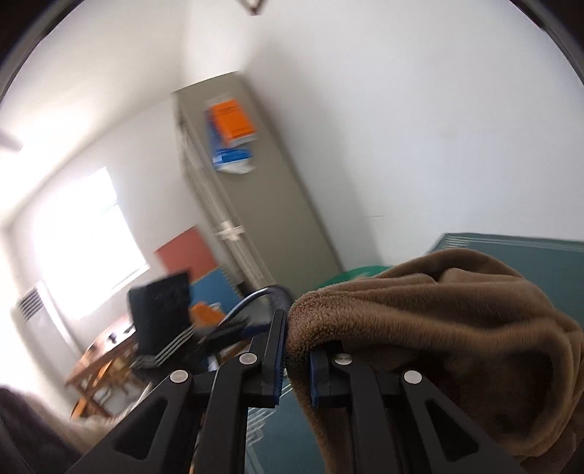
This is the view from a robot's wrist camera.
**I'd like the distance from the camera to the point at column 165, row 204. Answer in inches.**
90.4 inches from the camera.

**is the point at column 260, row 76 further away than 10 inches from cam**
yes

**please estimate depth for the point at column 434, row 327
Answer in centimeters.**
Its depth is about 8.4 centimeters.

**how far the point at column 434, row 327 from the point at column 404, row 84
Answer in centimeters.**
Around 64.7 centimeters.

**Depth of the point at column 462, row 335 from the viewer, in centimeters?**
Roughly 8.1 centimeters.

